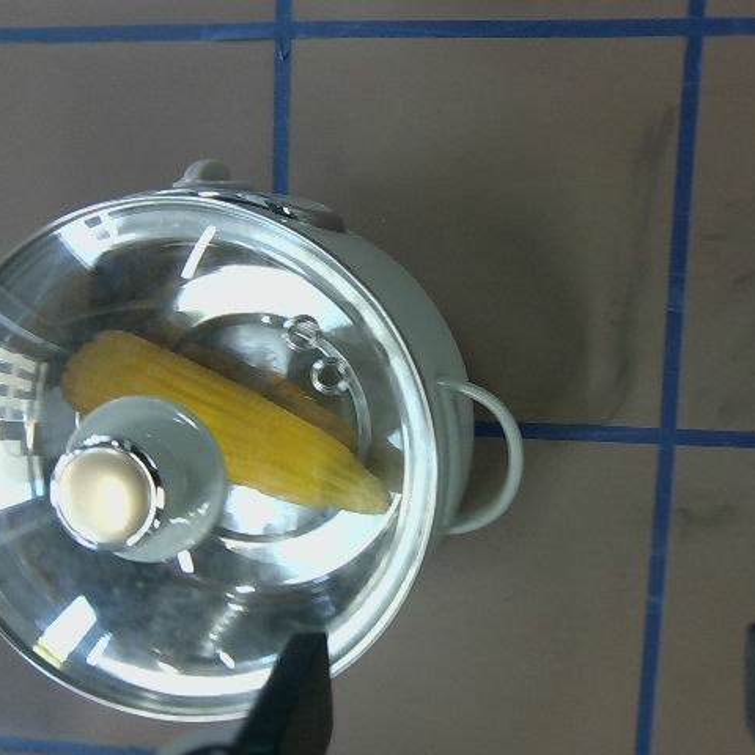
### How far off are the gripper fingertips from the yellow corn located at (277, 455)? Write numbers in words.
Two hundred thirty-one millimetres.

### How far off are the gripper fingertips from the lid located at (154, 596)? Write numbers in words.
Two hundred seventy-nine millimetres.

